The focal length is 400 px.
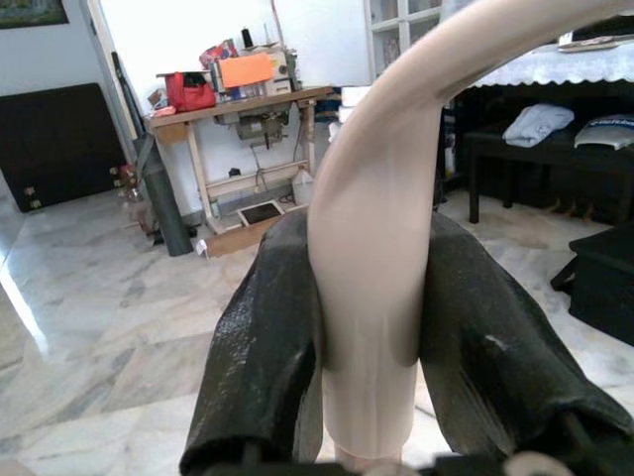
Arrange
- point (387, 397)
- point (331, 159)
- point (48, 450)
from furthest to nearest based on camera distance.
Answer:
point (48, 450), point (387, 397), point (331, 159)

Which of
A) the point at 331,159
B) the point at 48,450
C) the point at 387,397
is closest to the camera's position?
the point at 331,159

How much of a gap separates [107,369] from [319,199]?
1.523m

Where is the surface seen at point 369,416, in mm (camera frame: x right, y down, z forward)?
(11, 41, 87)

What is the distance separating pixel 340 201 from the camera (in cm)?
6.3

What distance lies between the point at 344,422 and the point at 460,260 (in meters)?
0.048

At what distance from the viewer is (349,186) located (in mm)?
61

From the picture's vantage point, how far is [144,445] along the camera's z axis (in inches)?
40.87

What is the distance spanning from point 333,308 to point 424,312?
0.017 metres

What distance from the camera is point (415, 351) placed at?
3.15 inches

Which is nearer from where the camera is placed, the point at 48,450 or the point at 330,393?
the point at 330,393

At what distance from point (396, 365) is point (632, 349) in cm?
139.2

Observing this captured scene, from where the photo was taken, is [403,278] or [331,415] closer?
[403,278]

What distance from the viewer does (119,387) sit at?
1244mm

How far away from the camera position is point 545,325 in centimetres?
6.2

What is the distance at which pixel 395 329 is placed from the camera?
7.3 cm

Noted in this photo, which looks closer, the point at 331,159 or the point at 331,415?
the point at 331,159

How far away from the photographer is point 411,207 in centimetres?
6.2

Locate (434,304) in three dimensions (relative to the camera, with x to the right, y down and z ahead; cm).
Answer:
(2.0, 1.3, 6.9)

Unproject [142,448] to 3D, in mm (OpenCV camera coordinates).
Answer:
(-463, 566, 1033)

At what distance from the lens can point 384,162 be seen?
0.059 meters

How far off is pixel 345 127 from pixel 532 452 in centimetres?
6.1
